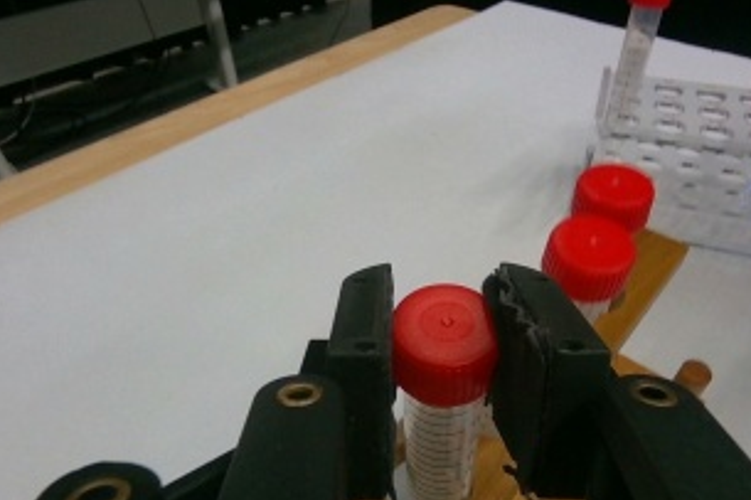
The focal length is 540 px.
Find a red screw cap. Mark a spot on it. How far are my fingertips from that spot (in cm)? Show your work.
Where the fingertips would meet: at (439, 329), depth: about 11.4 cm
Red screw cap: at (614, 185), depth: about 14.5 cm
Forward = object depth - fingertip depth = 14.5 - 11.4 = 3.1 cm
Right of the fingertips: about 5.0 cm
Down from the fingertips: about -3.7 cm
Distance = sqrt(forward^2 + right^2 + down^2) = sqrt(3.1^2 + 5.0^2 + (-3.7)^2) = 6.9 cm
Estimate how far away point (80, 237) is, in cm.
34.9
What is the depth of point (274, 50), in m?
2.175
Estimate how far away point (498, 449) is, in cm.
14.0
